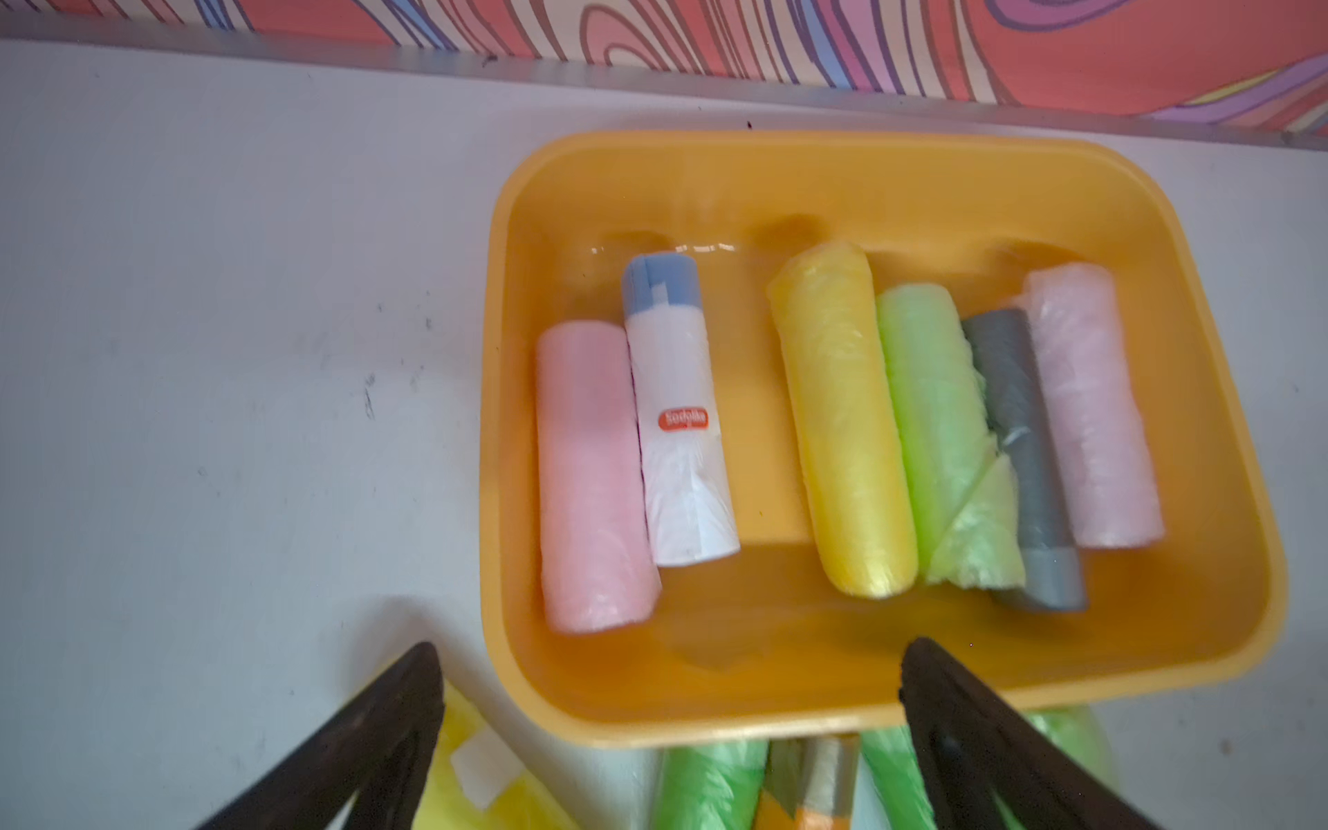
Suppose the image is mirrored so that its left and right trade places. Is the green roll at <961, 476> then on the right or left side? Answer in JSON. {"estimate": "left"}
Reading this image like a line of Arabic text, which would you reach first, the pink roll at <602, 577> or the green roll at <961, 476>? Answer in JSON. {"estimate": "the green roll"}
